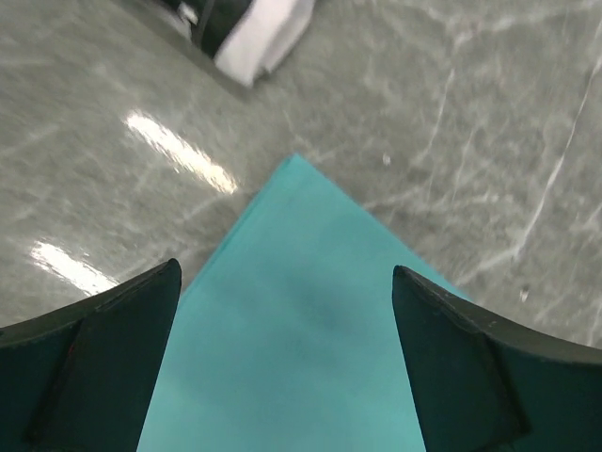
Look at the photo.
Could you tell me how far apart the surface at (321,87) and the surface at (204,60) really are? Going straight from the surface at (321,87) to the surface at (204,60) covers 8.3 centimeters.
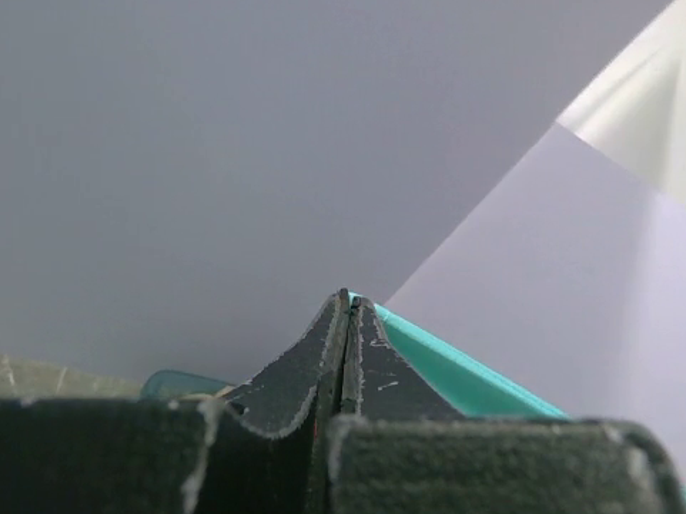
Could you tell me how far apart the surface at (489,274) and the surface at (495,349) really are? Going straight from the surface at (489,274) to the surface at (495,349) covers 15.2 centimeters.
